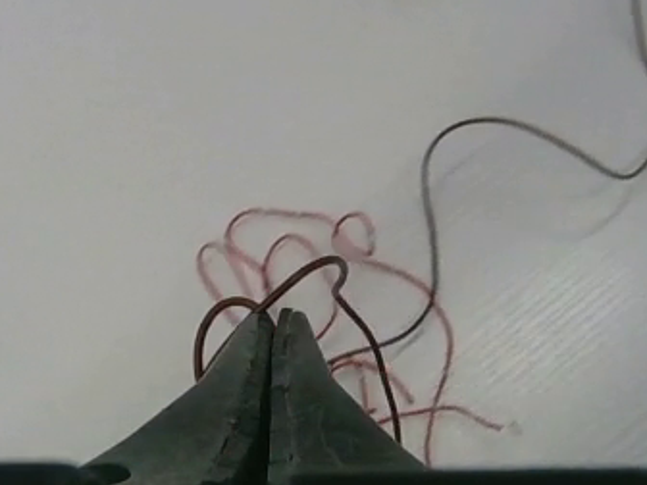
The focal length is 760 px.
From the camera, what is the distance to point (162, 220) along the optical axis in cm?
34.2

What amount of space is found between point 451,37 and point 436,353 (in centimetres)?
14.4

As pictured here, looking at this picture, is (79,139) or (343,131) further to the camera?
(79,139)

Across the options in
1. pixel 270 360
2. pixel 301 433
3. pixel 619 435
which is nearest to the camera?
pixel 301 433

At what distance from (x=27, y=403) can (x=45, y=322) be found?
0.036 meters

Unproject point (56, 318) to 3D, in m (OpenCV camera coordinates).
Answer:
(-0.119, 0.034, 0.335)

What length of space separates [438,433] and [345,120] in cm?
14.1

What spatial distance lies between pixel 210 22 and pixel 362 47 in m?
0.079

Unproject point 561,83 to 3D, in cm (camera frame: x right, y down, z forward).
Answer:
(10.2, -6.8, 32.8)

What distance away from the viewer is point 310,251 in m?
0.324

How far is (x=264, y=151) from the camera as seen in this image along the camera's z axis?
0.344 metres

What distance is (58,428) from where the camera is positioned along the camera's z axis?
31.8 centimetres

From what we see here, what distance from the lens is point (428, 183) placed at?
32.4cm

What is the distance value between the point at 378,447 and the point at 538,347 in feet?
0.733

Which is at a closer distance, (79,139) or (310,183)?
(310,183)

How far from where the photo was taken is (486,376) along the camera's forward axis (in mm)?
293

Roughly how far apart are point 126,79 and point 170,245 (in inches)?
3.66

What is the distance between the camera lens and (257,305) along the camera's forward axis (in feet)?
1.044

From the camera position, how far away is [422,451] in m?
0.289

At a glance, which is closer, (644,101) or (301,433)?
(301,433)

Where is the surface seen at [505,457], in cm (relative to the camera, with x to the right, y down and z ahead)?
(6.7, 7.9, 28.2)

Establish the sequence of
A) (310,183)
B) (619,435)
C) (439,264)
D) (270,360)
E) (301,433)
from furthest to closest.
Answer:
(310,183), (439,264), (619,435), (270,360), (301,433)

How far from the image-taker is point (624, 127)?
316 mm
